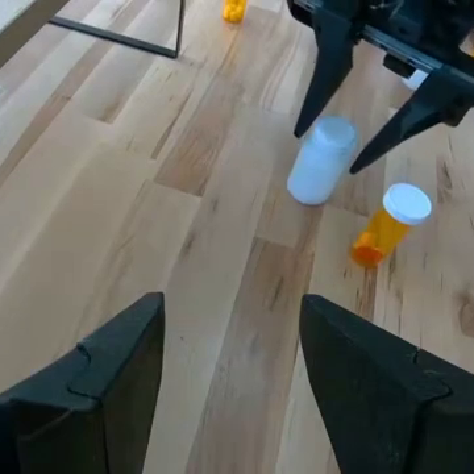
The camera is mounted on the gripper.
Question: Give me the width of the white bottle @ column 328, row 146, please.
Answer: ~3.2 cm.

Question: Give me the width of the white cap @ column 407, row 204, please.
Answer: ~2.6 cm.

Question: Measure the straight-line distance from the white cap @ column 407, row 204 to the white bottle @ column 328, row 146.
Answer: ~6.2 cm.

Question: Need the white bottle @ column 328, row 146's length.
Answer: ~6.4 cm.

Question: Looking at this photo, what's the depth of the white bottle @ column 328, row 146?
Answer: ~27.8 cm.

